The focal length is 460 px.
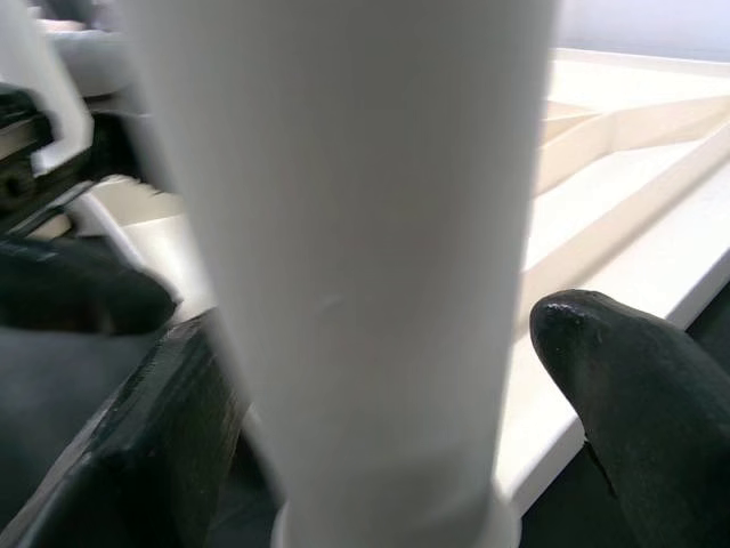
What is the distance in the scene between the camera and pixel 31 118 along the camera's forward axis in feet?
0.439

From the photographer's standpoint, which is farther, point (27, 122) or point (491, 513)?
point (27, 122)

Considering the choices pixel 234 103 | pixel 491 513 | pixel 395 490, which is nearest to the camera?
pixel 234 103

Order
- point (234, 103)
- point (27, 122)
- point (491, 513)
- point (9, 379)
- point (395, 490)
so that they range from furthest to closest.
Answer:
point (9, 379), point (27, 122), point (491, 513), point (395, 490), point (234, 103)

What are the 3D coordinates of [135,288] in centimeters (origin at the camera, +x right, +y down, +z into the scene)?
(-6.2, 0.6, 12.3)

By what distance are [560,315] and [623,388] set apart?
0.056 ft

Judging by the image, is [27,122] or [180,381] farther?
[27,122]

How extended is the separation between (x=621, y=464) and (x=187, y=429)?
0.212 ft

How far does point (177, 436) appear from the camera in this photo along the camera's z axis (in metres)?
0.063

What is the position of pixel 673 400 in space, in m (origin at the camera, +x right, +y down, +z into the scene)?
(0.043, 0.018, 0.063)

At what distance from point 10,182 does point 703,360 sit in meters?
0.168

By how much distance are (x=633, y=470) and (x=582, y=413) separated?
0.051 ft

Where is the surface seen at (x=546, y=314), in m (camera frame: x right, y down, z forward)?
(0.035, 0.009, 0.089)

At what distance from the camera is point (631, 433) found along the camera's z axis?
0.069 meters

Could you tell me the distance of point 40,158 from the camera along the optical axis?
0.136m

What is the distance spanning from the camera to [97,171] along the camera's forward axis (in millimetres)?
159

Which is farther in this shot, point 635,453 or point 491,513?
point 491,513

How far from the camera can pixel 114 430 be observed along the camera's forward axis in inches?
2.24

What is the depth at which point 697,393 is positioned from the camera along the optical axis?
0.061 meters

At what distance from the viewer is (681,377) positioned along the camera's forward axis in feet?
0.207

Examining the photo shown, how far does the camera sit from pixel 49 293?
11.8 cm
